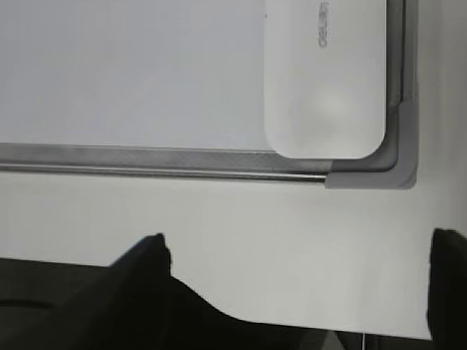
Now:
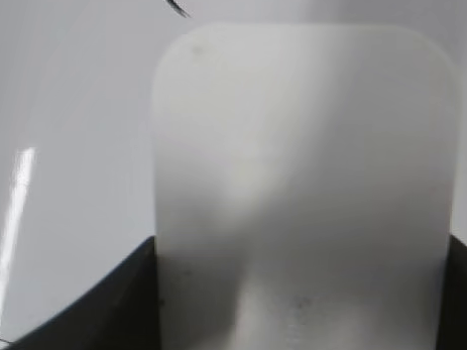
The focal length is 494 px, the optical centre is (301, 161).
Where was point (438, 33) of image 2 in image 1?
out of view
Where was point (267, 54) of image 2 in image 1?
out of view
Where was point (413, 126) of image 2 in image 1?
out of view
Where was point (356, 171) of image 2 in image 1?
out of view
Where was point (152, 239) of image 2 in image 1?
on the gripper
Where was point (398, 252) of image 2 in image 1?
out of view
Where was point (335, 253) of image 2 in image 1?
out of view
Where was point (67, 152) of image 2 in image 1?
out of view
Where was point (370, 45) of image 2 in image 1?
out of view
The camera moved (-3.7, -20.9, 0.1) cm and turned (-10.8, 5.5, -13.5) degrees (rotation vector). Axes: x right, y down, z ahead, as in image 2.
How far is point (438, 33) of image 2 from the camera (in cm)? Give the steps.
Same point in image 1: out of view, so can't triangulate
Depth by eye ≈ 25.7 cm
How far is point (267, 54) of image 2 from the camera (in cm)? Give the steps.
Same point in image 1: out of view, so can't triangulate
Depth by eye ≈ 9.2 cm
